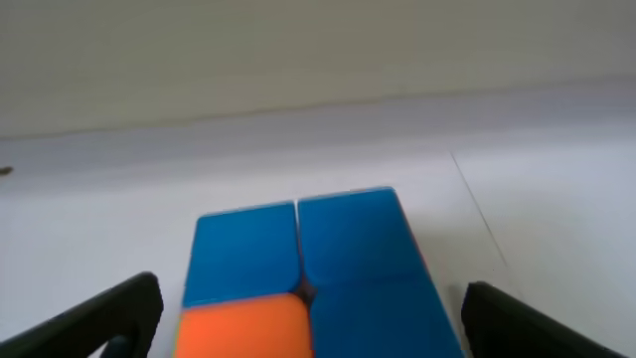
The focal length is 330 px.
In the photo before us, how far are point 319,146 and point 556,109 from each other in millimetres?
150

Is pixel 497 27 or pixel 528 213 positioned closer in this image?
pixel 528 213

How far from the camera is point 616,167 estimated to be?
0.535 feet

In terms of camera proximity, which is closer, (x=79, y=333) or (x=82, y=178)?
(x=79, y=333)

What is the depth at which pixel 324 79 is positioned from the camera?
208 mm

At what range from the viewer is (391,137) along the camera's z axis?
0.659ft

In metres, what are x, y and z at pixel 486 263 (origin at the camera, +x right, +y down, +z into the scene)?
(0.070, 0.033, 0.133)

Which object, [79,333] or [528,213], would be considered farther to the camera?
[528,213]

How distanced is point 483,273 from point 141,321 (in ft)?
0.400

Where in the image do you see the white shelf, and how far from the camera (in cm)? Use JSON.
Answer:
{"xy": [517, 149], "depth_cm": 18.0}

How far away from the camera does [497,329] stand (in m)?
0.081

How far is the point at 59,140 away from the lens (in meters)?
0.225

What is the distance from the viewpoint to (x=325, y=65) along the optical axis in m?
0.201

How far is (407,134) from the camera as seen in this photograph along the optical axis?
0.201 meters

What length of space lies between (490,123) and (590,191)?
2.56 inches

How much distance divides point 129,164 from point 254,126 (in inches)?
3.25

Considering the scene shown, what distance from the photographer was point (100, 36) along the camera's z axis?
181 mm

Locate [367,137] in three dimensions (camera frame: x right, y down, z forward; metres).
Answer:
(0.032, -0.028, 0.203)
